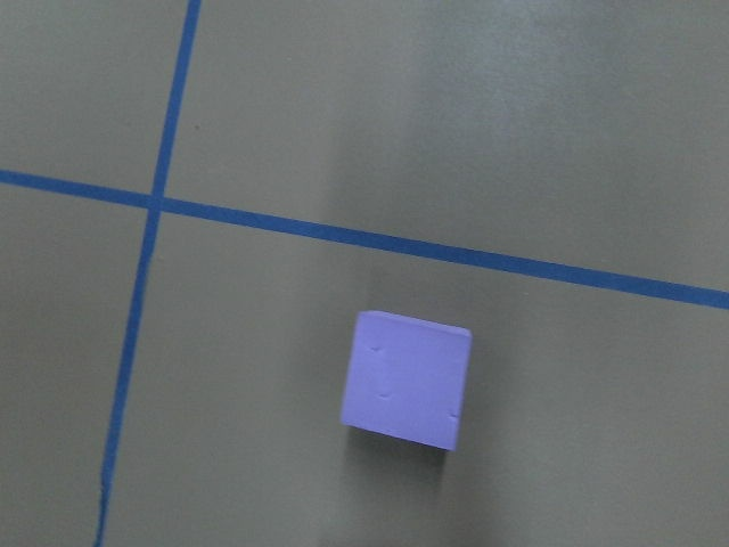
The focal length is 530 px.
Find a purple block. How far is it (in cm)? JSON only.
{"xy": [408, 364], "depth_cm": 27.6}
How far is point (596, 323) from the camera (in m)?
0.32
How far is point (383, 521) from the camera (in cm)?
33.2
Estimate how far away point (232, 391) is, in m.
0.35
